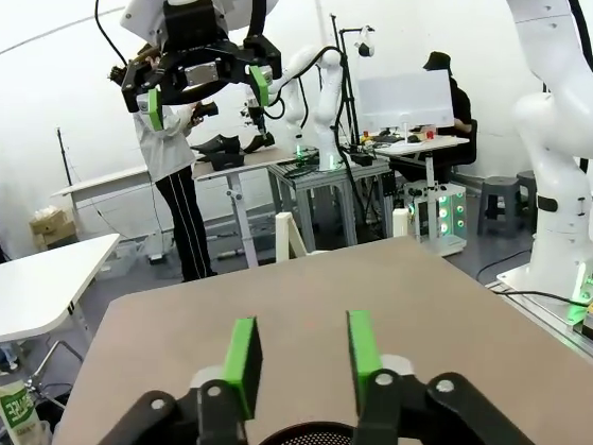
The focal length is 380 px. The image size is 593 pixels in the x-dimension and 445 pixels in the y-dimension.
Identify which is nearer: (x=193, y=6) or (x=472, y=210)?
(x=193, y=6)

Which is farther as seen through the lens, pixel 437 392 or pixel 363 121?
pixel 363 121

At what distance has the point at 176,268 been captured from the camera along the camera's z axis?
10.775ft

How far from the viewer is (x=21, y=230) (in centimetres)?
355.2

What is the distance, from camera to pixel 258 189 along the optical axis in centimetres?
404.7

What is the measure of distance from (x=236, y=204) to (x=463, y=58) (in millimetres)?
2725

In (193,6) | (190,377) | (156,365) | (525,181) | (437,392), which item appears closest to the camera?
(437,392)

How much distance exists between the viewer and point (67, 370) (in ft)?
6.362

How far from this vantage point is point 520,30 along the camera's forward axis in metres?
0.518

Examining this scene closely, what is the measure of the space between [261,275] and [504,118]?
3261 millimetres

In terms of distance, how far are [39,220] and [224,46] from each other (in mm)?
3483

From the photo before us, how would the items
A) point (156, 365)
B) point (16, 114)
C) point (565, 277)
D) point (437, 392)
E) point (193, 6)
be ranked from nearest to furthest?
point (437, 392)
point (193, 6)
point (156, 365)
point (565, 277)
point (16, 114)

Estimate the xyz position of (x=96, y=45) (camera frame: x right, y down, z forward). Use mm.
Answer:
(-2070, -1840, 3309)

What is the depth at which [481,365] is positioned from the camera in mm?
369

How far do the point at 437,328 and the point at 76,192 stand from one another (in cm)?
351.0

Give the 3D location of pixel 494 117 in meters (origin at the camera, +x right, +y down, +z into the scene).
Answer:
(1.858, -0.997, 3.195)

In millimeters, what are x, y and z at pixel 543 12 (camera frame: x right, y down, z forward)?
(397, -343, 462)

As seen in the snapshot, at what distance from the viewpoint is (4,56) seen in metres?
3.042

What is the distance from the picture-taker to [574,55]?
46.3 centimetres

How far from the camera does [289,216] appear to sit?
4.103 feet

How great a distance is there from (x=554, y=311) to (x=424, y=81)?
202.0 centimetres

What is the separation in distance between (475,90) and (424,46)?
3.234 feet

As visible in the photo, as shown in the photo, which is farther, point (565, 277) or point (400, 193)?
point (400, 193)
